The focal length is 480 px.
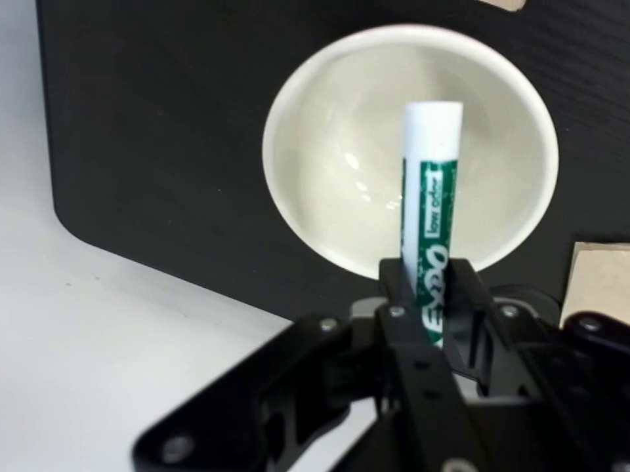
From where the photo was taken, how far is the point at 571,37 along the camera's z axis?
21.7 cm

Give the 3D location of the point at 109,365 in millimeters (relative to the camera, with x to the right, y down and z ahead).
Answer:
(-182, 115, 437)

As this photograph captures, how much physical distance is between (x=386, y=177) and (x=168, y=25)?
0.457 ft

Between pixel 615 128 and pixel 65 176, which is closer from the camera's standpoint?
pixel 615 128

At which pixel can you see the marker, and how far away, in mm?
(430,210), 149 mm

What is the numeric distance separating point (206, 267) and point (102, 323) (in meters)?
0.165

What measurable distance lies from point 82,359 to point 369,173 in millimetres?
327

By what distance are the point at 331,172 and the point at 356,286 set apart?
116 mm

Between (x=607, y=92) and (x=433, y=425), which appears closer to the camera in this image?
(x=433, y=425)

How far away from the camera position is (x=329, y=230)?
239 mm

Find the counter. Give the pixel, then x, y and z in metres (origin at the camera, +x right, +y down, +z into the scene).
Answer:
[174, 164], at (-0.089, -0.045, 0.311)

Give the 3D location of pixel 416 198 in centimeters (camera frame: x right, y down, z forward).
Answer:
(3.2, -1.2, 15.1)

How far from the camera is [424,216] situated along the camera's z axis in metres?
0.150

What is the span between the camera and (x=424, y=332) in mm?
115

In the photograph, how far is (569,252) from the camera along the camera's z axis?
0.286m

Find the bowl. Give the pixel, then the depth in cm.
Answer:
[319,183], 24.1 cm

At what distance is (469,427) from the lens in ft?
0.251

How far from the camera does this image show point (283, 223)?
1.050 feet

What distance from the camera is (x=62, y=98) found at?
0.300 m

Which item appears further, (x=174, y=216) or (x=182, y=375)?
(x=182, y=375)
